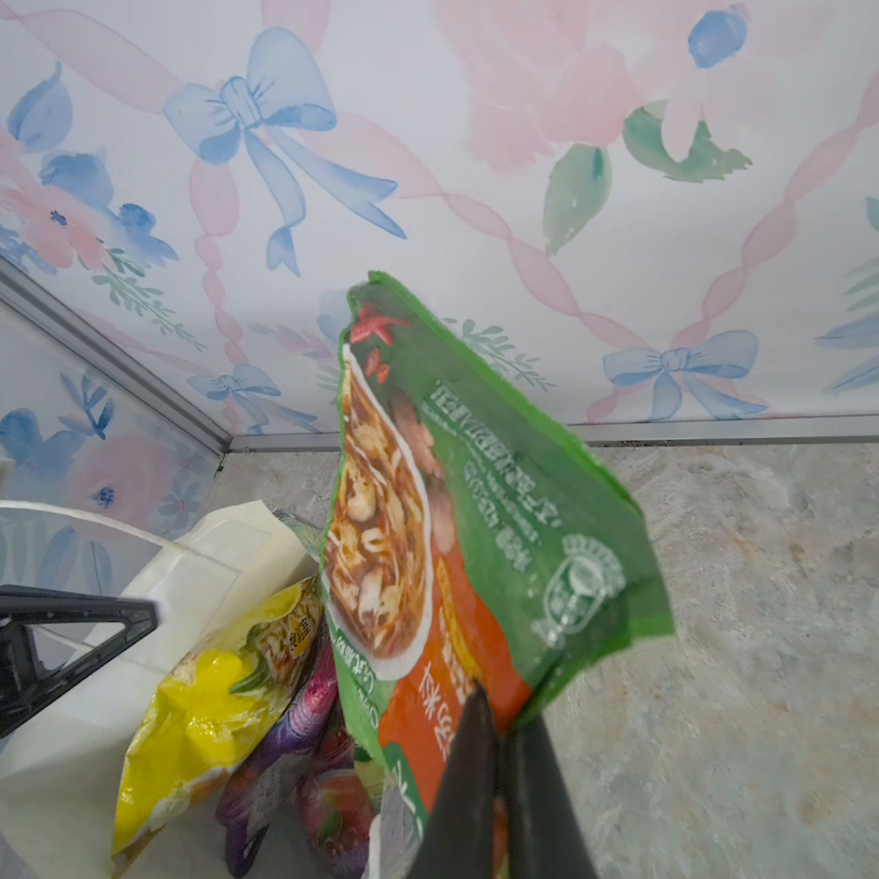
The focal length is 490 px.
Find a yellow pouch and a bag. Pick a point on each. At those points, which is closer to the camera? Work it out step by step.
Yellow pouch: pixel (222, 697), depth ≈ 26.4 cm
Bag: pixel (491, 569), depth ≈ 8.7 cm
Depths: 8.7 < 26.4
Closer to the camera: bag
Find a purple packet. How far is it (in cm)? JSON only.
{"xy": [261, 785], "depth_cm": 32.0}
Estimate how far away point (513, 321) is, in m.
0.49
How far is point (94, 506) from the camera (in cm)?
63.8
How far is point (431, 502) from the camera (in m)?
0.11
